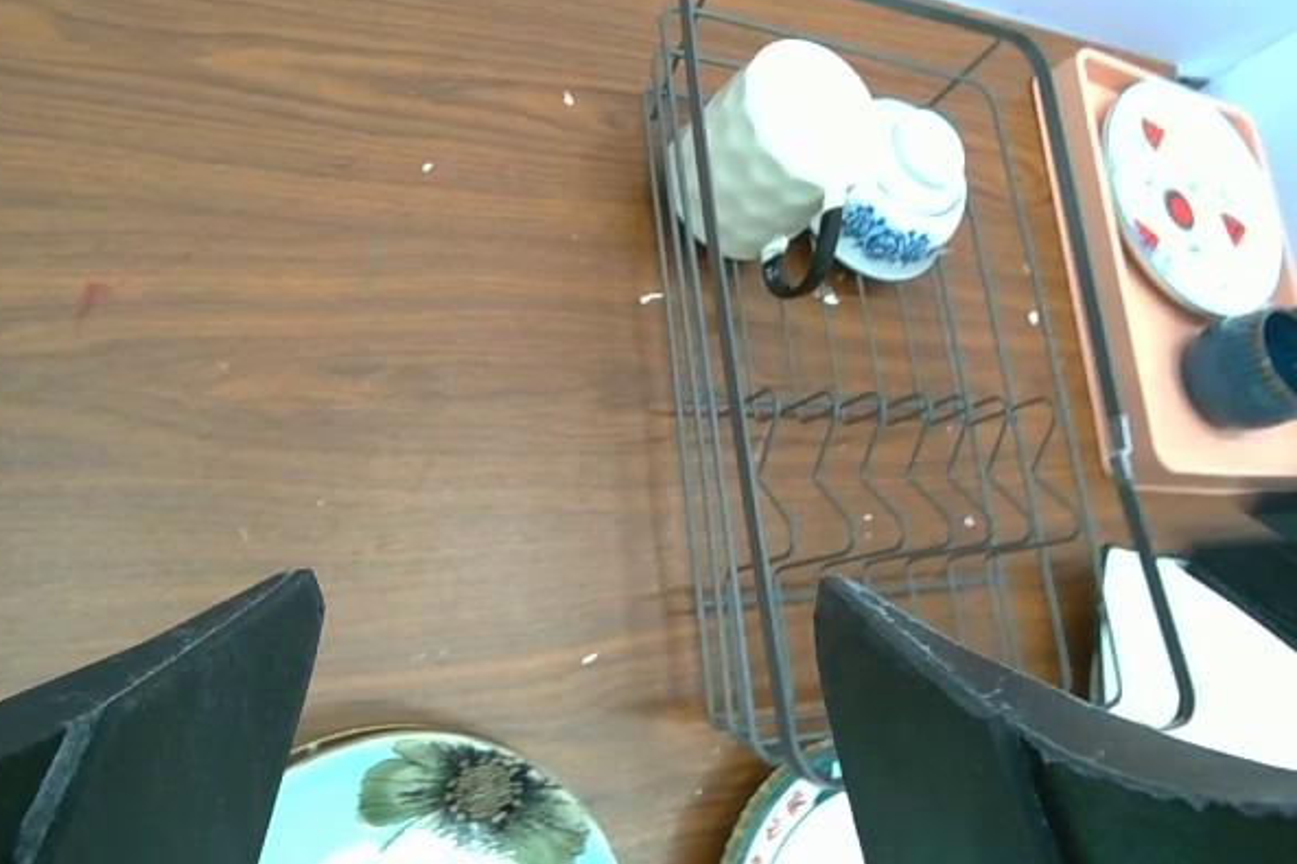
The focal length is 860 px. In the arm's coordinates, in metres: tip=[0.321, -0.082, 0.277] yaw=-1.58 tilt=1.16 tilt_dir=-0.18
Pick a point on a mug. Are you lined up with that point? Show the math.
Mug: at (788, 125)
Going straight down, the gripper lands at: (374, 662)
Offset right in the picture ≈ 0.167 m
Offset up in the picture ≈ 0.256 m
Picture right, in the arm's axes = (cos(yaw), sin(yaw)) = (cos(-1.58), sin(-1.58)) = (-0.009, -1.000)
Picture up, in the arm's axes = (-sin(yaw), cos(yaw)) = (1.000, -0.009)
Move = offset right * picture right + offset up * picture up = 0.167 * (-0.009, -1.000) + 0.256 * (1.000, -0.009) = (0.254, -0.169) m
New position = tip + move = (0.321, -0.082) + (0.254, -0.169) = (0.575, -0.251) m
Distance to move = sqrt(0.254^2 + (-0.169)^2) = 0.305 m
Lined up (within 0.02 m)? 0.305 >= 0.02, so no
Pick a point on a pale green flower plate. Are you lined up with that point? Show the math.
Pale green flower plate: at (418, 847)
Going straight down, the gripper lands at: (374, 662)
Offset right in the picture ≈ 0.021 m
Offset up in the picture ≈ -0.076 m
Picture right, in the arm's axes = (cos(yaw), sin(yaw)) = (cos(-1.58), sin(-1.58)) = (-0.009, -1.000)
Picture up, in the arm's axes = (-sin(yaw), cos(yaw)) = (1.000, -0.009)
Move = offset right * picture right + offset up * picture up = 0.021 * (-0.009, -1.000) + (-0.076) * (1.000, -0.009) = (-0.076, -0.020) m
New position = tip + move = (0.321, -0.082) + (-0.076, -0.020) = (0.245, -0.102) m
Distance to move = sqrt((-0.076)^2 + (-0.020)^2) = 0.079 m
Lined up (within 0.02 m)? 0.079 >= 0.02, so no
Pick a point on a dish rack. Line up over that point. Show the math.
Dish rack: at (875, 434)
Going straight down, the gripper lands at: (374, 662)
Offset right in the picture ≈ 0.294 m
Offset up in the picture ≈ 0.143 m
Picture right, in the arm's axes = (cos(yaw), sin(yaw)) = (cos(-1.58), sin(-1.58)) = (-0.009, -1.000)
Picture up, in the arm's axes = (-sin(yaw), cos(yaw)) = (1.000, -0.009)
Move = offset right * picture right + offset up * picture up = 0.294 * (-0.009, -1.000) + 0.143 * (1.000, -0.009) = (0.140, -0.295) m
New position = tip + move = (0.321, -0.082) + (0.140, -0.295) = (0.461, -0.377) m
Distance to move = sqrt(0.140^2 + (-0.295)^2) = 0.327 m
Already lined up (within 0.02 m)? 0.327 >= 0.02, so no
